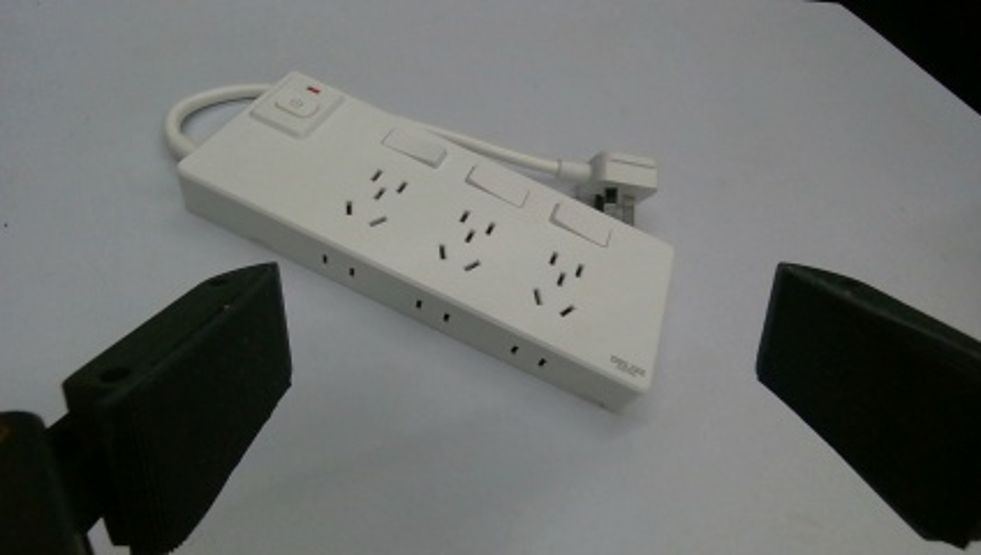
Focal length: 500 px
[INFO] the switch at 403,142 camera distance: 24 cm
[INFO] true length of the power strip at 325,176: 21 cm
[INFO] the plug at 621,183 distance from viewpoint: 26 cm
[INFO] the power strip at 325,176 depth estimate: 22 cm
[INFO] est. distance the power strip at 325,176 to the plug at 621,183: 15 cm
